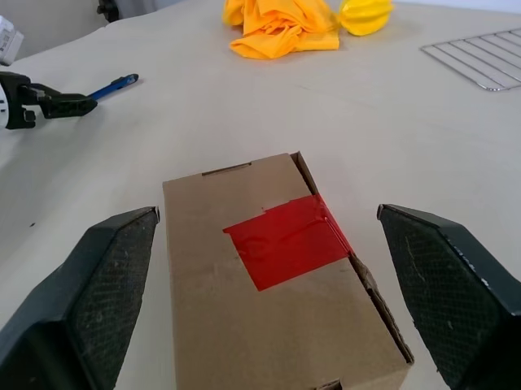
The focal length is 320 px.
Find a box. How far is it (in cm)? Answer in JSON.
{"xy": [277, 267], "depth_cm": 15.2}
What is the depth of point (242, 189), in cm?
20.0
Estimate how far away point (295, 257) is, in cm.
15.6
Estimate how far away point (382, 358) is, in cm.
11.5
